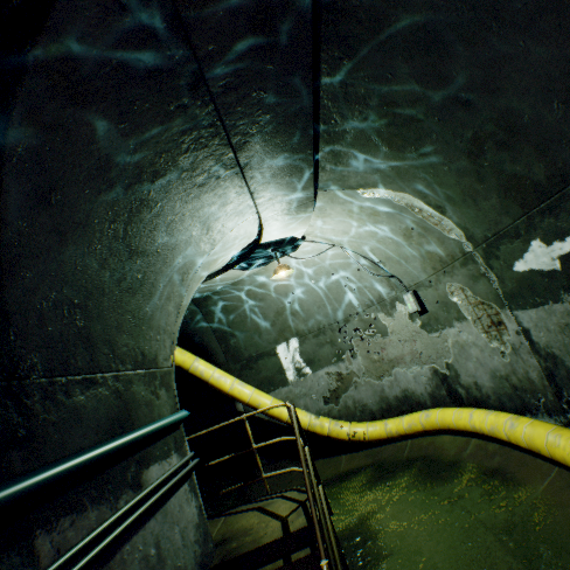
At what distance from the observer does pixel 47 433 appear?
2.68 meters

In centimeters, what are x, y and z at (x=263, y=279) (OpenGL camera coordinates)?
(-45, 12, -846)

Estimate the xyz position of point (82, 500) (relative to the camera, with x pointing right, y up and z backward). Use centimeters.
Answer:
(-141, -151, -283)

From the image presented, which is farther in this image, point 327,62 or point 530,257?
point 530,257

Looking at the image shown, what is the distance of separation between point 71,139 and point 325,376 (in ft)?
25.5

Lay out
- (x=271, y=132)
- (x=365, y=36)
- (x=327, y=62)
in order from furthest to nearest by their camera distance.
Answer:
(x=271, y=132) > (x=327, y=62) > (x=365, y=36)

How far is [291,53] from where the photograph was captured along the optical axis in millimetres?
2637

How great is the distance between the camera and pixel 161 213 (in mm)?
3727

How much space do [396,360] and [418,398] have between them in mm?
897

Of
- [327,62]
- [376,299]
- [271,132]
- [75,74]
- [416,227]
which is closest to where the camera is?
[75,74]

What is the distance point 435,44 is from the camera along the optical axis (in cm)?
265

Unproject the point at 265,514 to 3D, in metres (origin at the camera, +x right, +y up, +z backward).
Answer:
(-0.23, -3.09, -5.20)

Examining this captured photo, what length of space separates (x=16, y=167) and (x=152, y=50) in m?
1.06

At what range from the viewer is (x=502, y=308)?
4.92 metres

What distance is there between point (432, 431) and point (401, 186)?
5.04 meters

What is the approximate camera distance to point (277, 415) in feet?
27.7

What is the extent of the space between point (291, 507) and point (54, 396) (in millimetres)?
3541

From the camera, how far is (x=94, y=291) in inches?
128

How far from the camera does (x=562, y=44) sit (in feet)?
7.28

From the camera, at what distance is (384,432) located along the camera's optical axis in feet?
26.1

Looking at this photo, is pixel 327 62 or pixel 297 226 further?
pixel 297 226

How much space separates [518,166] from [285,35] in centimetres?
239

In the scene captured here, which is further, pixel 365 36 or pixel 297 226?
pixel 297 226
